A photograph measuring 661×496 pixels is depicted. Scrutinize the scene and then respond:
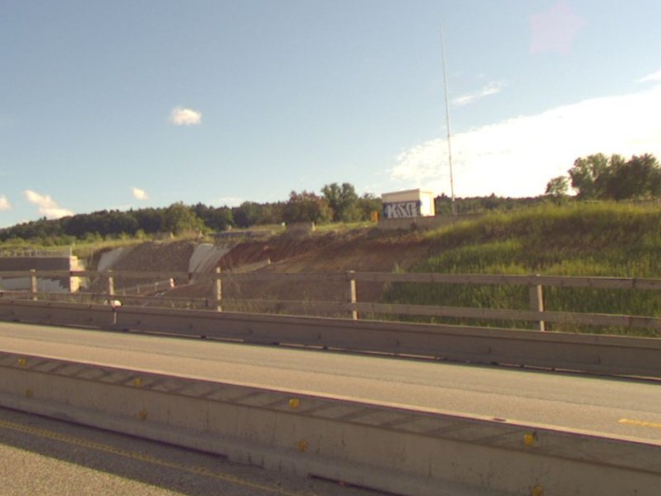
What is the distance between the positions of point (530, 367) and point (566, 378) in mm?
1257

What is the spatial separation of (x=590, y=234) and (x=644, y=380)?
135 feet

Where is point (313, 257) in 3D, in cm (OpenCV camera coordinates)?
(-151, 68, 6560)

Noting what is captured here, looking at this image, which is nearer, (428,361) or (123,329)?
(428,361)

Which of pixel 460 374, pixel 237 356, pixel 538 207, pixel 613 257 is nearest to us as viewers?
pixel 460 374

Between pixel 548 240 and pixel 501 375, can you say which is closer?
pixel 501 375

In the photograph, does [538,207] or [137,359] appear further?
[538,207]

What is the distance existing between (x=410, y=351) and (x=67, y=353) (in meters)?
5.14

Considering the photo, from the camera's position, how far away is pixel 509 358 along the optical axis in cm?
1195

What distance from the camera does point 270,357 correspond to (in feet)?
39.2

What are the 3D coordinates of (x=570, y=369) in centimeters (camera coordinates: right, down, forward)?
(317, 159, 1158)

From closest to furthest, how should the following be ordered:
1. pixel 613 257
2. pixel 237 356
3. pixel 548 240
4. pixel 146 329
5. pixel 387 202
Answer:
pixel 237 356, pixel 146 329, pixel 613 257, pixel 548 240, pixel 387 202

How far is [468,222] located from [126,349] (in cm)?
5003

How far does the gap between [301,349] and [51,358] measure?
4605mm

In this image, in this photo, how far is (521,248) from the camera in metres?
51.3

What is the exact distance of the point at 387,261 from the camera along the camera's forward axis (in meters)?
58.8

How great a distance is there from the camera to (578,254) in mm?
48725

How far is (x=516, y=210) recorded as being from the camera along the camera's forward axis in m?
55.5

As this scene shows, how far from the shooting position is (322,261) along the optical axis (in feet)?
209

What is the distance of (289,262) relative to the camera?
7687 centimetres

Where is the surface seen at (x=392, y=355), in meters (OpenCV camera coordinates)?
(0.92, 1.63, 13.05)

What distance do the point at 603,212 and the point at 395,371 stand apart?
43869 mm

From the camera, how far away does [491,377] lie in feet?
34.8
